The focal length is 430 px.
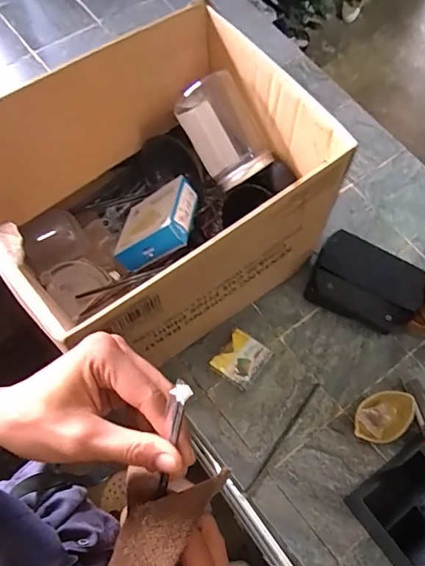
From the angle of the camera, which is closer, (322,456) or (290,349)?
(322,456)

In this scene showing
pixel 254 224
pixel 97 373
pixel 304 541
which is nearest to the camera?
pixel 97 373

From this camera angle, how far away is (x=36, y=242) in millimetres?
674

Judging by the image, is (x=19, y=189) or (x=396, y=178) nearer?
(x=19, y=189)

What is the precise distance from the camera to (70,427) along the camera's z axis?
25.2cm

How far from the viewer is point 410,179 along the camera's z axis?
0.856 metres

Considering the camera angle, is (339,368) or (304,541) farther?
(339,368)

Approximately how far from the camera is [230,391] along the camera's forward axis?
0.644m

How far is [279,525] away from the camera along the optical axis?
0.550 m

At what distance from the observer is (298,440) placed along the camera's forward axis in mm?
608

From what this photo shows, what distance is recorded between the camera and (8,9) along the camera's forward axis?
3.445 ft

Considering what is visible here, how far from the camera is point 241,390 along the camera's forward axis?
0.643 m

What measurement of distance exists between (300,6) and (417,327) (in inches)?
82.82

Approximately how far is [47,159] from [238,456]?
48.9 cm

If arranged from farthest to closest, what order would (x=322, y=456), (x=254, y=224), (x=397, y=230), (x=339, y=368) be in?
(x=397, y=230), (x=339, y=368), (x=322, y=456), (x=254, y=224)

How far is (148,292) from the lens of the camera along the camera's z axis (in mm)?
450

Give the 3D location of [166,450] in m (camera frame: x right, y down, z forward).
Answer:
(-0.027, 0.101, 0.245)

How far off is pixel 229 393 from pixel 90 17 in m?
0.867

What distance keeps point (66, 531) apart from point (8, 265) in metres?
0.297

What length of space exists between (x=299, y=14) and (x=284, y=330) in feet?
7.049

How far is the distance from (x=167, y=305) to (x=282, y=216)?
172 mm

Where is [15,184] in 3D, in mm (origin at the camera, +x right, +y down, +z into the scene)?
(-263, -123, 643)

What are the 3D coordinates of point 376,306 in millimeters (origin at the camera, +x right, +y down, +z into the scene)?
(257, 41, 666)
